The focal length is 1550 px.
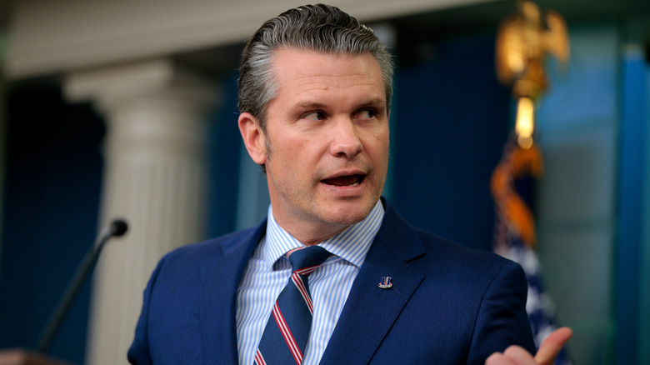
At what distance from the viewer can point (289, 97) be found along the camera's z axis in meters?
3.49

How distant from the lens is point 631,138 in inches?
333

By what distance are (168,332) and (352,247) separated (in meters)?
0.49

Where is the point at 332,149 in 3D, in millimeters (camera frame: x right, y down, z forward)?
(15, -70, 3311)

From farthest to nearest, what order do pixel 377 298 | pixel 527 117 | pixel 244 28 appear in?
1. pixel 244 28
2. pixel 527 117
3. pixel 377 298

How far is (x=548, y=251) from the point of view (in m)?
8.81

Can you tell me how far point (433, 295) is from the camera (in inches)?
129

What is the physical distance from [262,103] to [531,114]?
463cm

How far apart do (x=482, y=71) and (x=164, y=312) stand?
6.04m

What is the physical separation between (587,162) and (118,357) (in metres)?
3.28

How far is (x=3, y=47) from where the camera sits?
13.8 m

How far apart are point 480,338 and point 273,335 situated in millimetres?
486

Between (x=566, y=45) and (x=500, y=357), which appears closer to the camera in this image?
(x=500, y=357)

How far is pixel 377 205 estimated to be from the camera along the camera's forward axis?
371 centimetres

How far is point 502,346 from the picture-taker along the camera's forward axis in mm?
3096

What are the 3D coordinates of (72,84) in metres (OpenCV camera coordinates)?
(-1.86, -0.72, 11.42)

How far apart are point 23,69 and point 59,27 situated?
591 millimetres

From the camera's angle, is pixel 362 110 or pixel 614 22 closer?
pixel 362 110

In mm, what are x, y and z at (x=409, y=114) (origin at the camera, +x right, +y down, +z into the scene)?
(540, -434, 9922)

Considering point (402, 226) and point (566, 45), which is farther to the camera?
point (566, 45)

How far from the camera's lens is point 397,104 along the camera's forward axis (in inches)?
387

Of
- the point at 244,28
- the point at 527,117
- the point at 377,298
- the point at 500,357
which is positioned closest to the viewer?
the point at 500,357

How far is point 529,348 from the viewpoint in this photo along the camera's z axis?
3.21m
